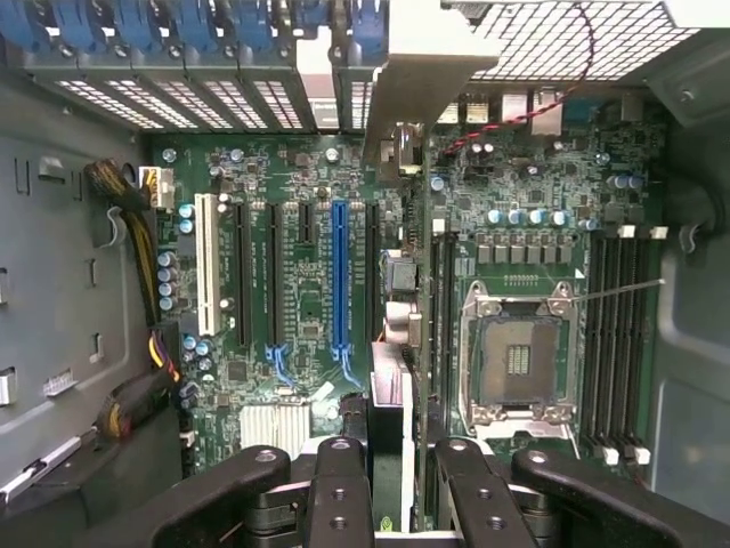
The camera sees point (324,394) at a depth of 291 mm.
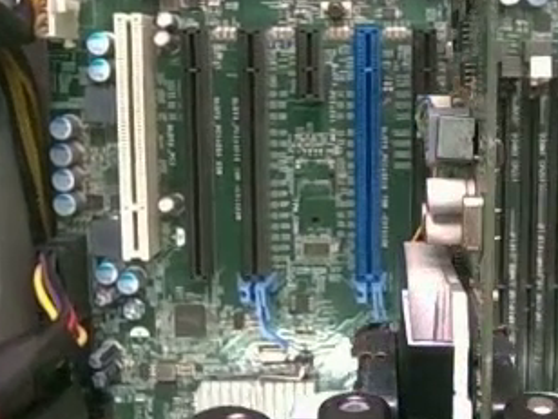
The camera sees point (533,234) at a depth of 253 mm.
